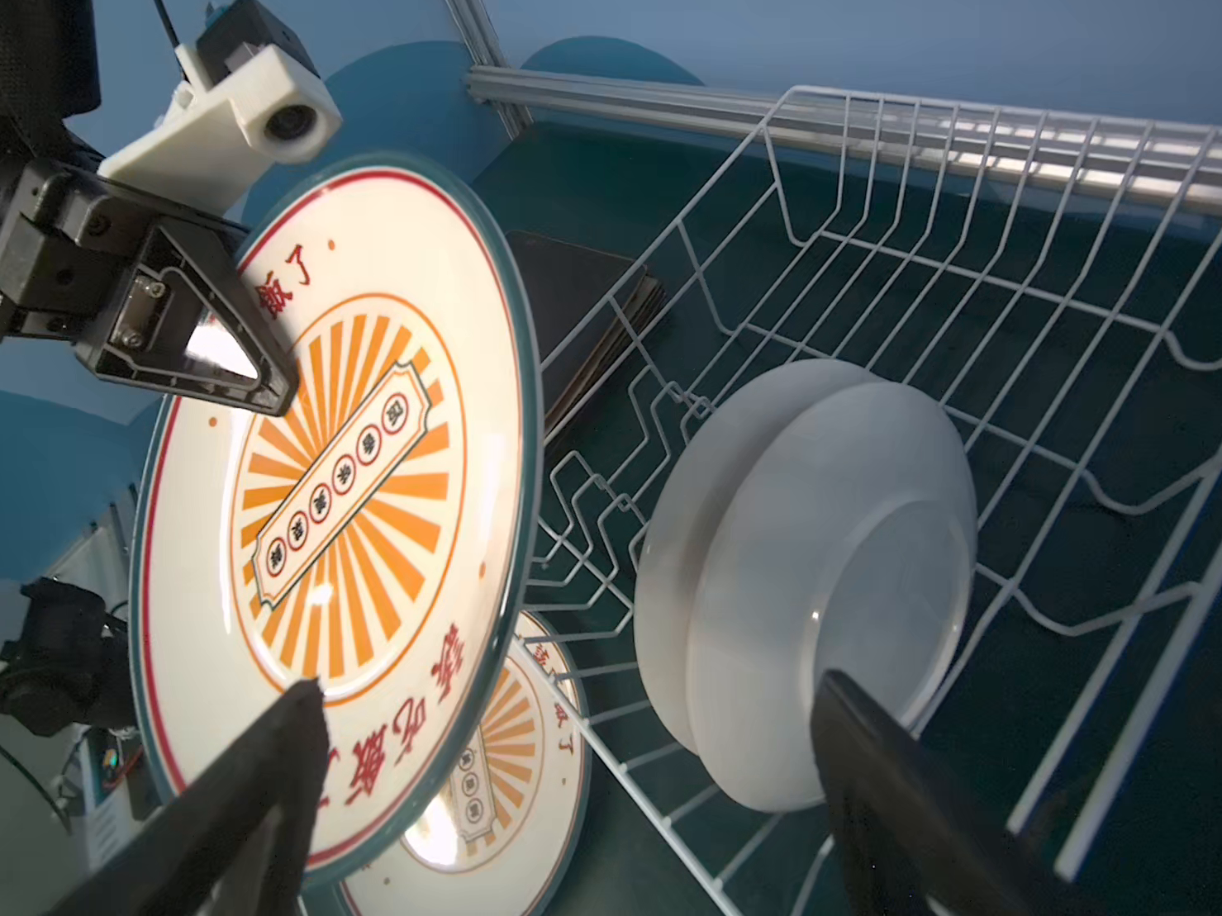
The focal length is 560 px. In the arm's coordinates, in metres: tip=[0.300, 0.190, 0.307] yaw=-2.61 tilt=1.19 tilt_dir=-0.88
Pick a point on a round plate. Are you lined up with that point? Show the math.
Round plate: pixel (334, 546)
Going straight down, the gripper lands at: (757, 837)
Gap right in the image ≈ -0.088 m
Gap up in the image ≈ 0.056 m
Image right, in the arm's axes = (cos(yaw), sin(yaw)) = (cos(-2.61), sin(-2.61)) = (-0.862, -0.507)
Image up, in the arm's axes = (-sin(yaw), cos(yaw)) = (0.507, -0.862)
Move = gap right × image right + gap up × image up = -0.088 × (-0.862, -0.507) + 0.056 × (0.507, -0.862) = (0.104, -0.004) m
New position = tip + move = (0.300, 0.190) + (0.104, -0.004) = (0.404, 0.186) m
Distance to move = √(0.104² + (-0.004)²) = 0.104 m
Lined up (within 0.02 m)? 0.104 ≥ 0.02, so no
